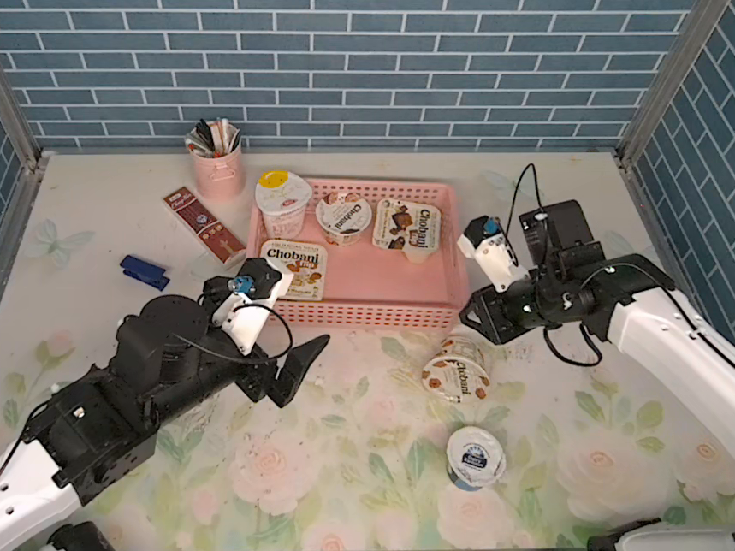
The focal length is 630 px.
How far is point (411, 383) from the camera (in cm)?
93.3
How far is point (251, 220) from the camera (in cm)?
102.4
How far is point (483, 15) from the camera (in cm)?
104.1
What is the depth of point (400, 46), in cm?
108.3
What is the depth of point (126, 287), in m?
1.040
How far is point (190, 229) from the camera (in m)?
1.103
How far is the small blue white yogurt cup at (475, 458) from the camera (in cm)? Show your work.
Opposite edges: (475, 424), (475, 491)
Actual size ≈ 8.0 cm
Apparent size = 491 − 424 = 67 px
Distance from the camera = focal length × actual size ÷ apparent size = 630 × 8.0 ÷ 67 = 75.2 cm
